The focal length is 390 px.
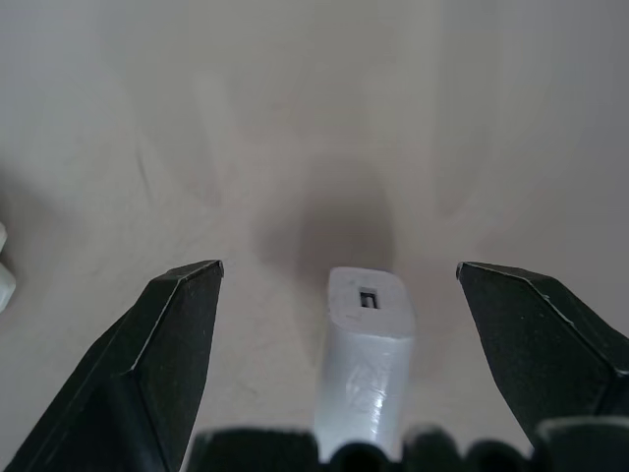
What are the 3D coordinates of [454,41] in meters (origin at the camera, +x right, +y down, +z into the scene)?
(0.041, -0.055, 0.110)

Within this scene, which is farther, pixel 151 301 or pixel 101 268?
pixel 101 268

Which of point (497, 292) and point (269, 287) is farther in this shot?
point (269, 287)

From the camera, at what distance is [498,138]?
11.5 cm

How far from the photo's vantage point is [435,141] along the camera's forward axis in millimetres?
116

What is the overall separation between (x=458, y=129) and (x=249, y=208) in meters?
0.069

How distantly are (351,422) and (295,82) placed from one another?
93 mm

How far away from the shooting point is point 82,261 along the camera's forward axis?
0.132m

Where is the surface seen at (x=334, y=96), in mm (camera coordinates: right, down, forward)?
(7, -41, 114)

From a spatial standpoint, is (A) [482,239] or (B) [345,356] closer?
(B) [345,356]

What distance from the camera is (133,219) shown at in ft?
0.420

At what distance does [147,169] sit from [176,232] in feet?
0.072

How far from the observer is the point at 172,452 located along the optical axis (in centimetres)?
6.9

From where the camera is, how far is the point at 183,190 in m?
0.125

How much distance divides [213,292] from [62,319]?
76 millimetres

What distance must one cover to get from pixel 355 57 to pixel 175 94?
2.16 inches

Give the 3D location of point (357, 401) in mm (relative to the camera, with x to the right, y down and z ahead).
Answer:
(11, 39, 91)

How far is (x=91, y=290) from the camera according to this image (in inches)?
5.30

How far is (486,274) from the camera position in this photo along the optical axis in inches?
3.65

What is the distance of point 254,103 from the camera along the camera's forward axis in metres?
0.117

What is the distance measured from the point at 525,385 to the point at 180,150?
0.111 metres
